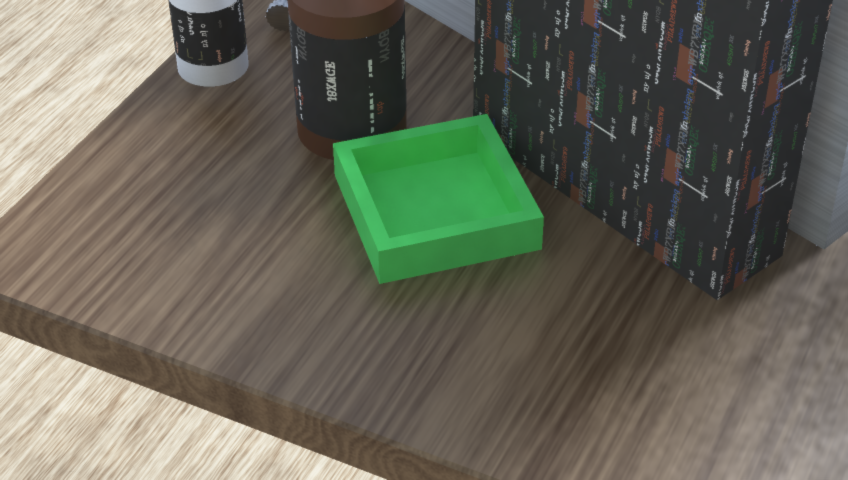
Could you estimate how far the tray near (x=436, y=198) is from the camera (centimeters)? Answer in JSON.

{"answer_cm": 85.2}

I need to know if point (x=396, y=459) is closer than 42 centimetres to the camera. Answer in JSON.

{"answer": false}

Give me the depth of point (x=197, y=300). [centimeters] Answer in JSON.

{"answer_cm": 79.9}

